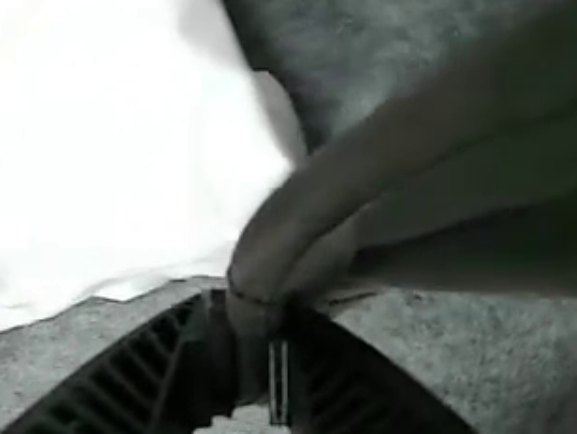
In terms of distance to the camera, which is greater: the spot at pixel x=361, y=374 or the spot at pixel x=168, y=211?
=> the spot at pixel x=168, y=211
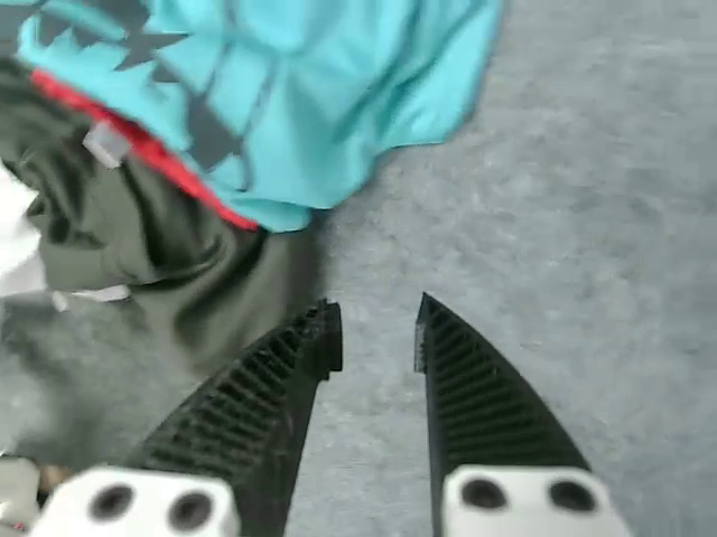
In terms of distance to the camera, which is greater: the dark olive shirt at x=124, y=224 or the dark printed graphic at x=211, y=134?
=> the dark olive shirt
